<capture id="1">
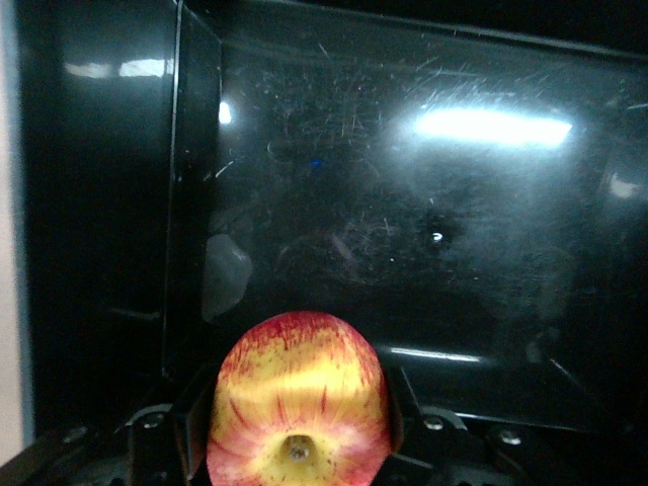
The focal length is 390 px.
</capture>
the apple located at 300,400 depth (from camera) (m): 0.119
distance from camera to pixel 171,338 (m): 0.231
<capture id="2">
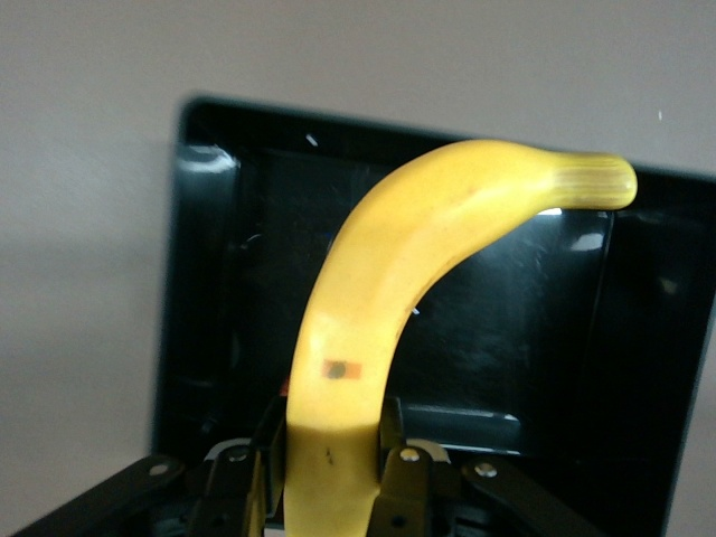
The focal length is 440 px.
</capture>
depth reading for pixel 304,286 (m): 0.338
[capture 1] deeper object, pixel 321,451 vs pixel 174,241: pixel 174,241
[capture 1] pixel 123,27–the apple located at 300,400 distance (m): 0.152
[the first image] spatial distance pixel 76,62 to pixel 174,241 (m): 0.105
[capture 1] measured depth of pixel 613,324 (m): 0.228
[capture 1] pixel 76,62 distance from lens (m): 0.130
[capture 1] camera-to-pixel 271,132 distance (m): 0.204
